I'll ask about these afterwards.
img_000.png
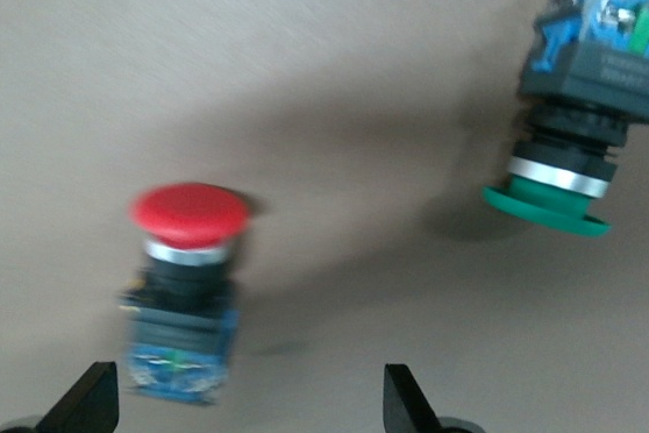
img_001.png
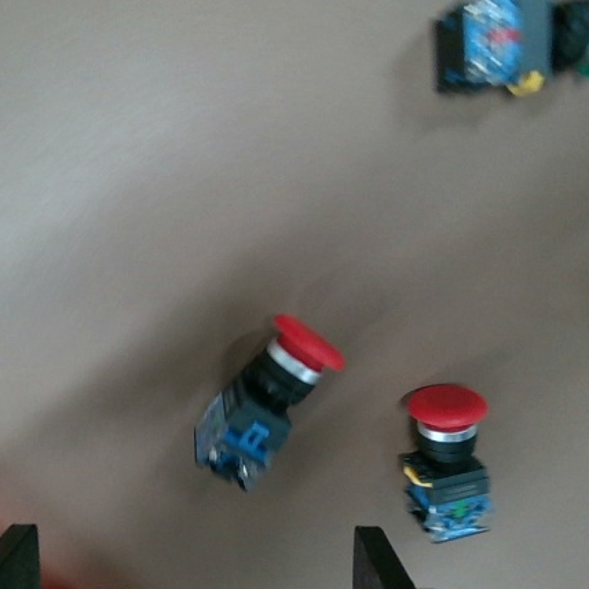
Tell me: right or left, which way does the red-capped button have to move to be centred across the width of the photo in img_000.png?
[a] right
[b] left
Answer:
a
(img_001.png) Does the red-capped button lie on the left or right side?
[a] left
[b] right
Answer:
b
